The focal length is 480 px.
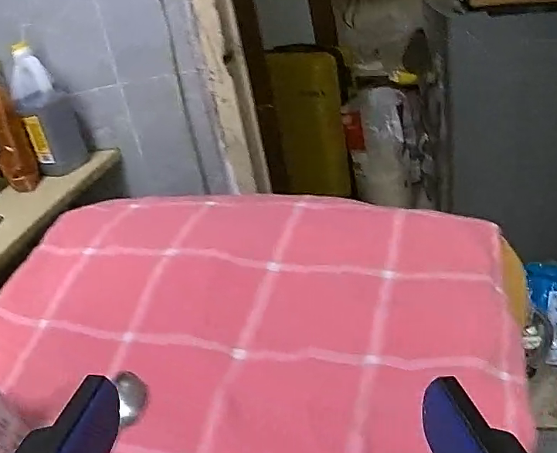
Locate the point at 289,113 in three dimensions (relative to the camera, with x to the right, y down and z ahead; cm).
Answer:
(3.8, -39.9, 164.1)

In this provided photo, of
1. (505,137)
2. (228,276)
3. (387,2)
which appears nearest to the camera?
(228,276)

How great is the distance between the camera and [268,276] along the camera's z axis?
43.7cm

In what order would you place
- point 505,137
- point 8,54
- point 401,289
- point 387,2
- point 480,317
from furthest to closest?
point 387,2, point 505,137, point 8,54, point 401,289, point 480,317

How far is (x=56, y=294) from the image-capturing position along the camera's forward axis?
1.479 ft

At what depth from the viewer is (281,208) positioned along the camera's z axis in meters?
0.517

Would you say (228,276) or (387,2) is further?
(387,2)

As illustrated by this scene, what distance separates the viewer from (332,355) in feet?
1.137

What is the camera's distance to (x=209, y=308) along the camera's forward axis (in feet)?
1.337

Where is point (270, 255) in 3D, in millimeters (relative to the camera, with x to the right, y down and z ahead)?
(-7, 28, 457)

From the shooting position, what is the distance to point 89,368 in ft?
1.221

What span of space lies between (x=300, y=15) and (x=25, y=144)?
1.344m

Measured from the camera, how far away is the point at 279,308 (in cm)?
40.3

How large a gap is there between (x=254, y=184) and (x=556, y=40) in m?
0.712

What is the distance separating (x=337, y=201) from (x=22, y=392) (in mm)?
377

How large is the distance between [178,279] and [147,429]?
0.156 metres

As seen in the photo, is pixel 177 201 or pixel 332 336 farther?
pixel 177 201

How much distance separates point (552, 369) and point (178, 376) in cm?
112.6

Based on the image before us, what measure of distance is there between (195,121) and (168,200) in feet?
0.772

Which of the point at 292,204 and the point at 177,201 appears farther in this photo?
the point at 177,201

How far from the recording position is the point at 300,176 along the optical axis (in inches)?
69.25

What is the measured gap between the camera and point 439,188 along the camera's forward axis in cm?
149.9

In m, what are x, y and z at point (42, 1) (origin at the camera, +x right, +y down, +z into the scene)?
(-0.416, -0.409, 0.705)
